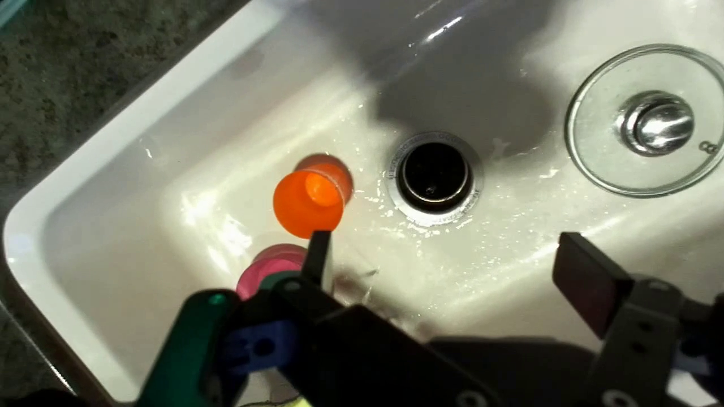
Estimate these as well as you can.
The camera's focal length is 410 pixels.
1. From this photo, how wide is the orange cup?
Roughly 7.2 cm.
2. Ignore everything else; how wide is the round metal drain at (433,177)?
Roughly 11.3 cm.
